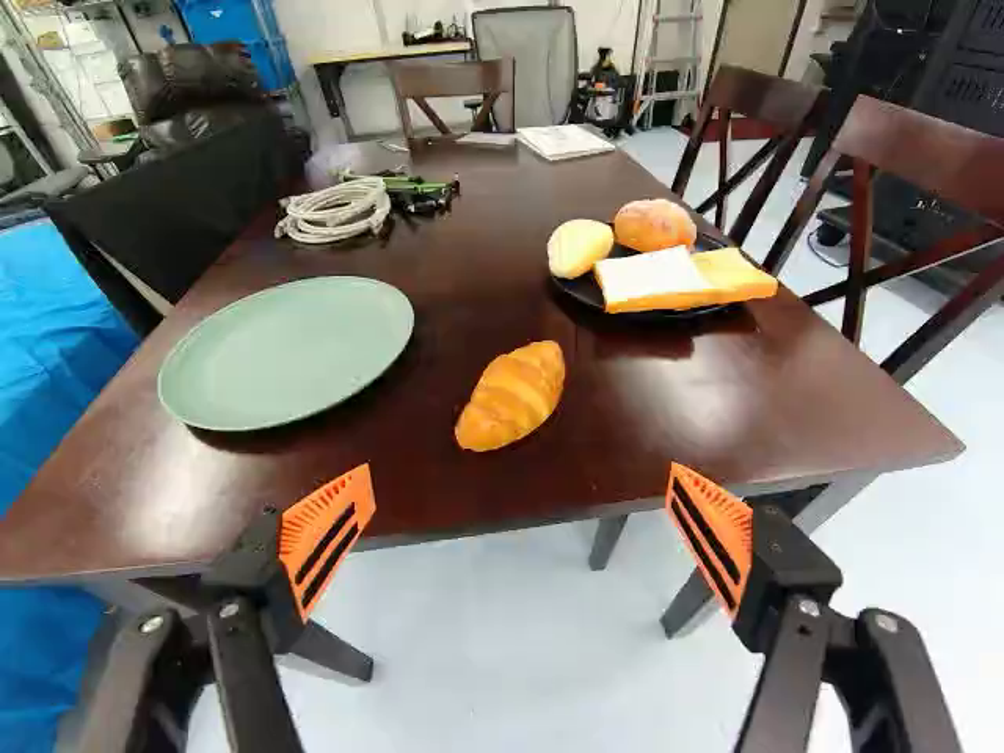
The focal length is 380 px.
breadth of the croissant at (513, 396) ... 0.066 m.
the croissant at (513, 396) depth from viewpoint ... 0.301 m.
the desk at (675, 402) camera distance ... 0.341 m.
